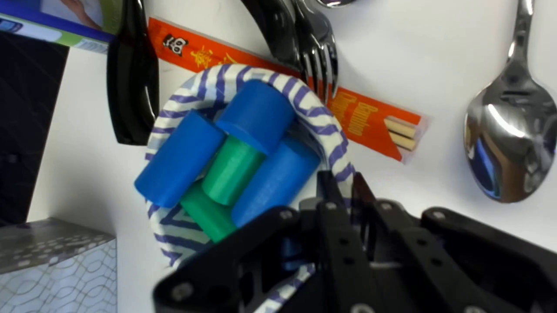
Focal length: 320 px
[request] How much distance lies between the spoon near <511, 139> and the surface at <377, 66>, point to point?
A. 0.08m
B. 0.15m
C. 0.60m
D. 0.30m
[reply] A. 0.08m
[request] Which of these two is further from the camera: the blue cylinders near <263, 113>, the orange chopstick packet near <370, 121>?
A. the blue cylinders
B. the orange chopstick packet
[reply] B. the orange chopstick packet
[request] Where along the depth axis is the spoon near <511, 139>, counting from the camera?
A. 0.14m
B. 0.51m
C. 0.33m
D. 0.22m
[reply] A. 0.14m
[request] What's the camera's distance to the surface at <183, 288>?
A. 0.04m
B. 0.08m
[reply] B. 0.08m
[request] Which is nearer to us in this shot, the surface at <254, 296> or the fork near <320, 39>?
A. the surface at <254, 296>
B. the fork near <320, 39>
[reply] A. the surface at <254, 296>
